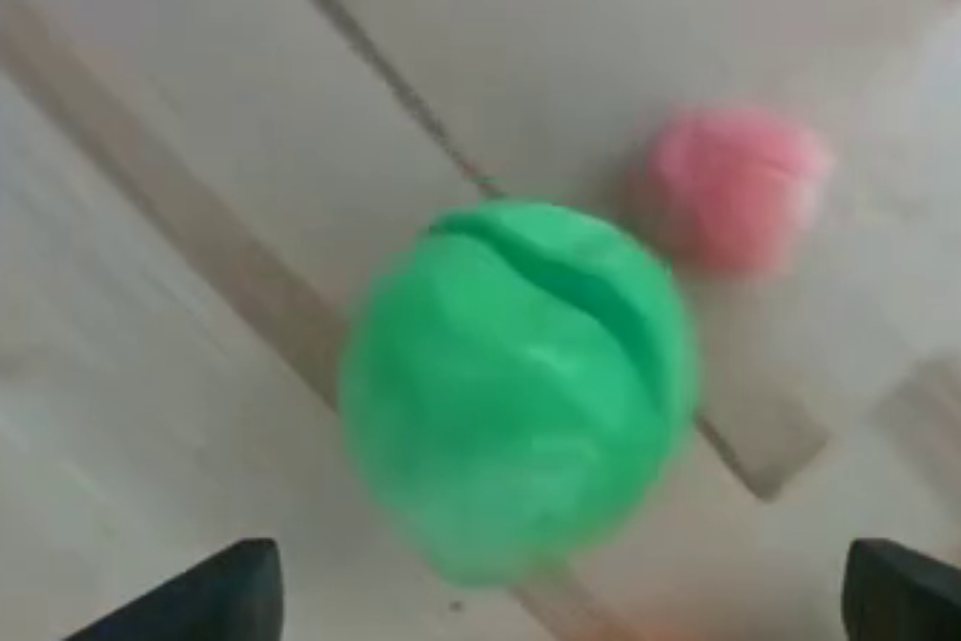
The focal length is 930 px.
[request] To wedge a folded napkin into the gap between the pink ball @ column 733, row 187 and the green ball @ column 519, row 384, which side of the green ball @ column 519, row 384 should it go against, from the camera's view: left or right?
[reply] right
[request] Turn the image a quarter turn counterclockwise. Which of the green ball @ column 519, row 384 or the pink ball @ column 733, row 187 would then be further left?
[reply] the pink ball
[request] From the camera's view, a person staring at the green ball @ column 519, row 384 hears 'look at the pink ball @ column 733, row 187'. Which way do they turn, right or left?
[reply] right
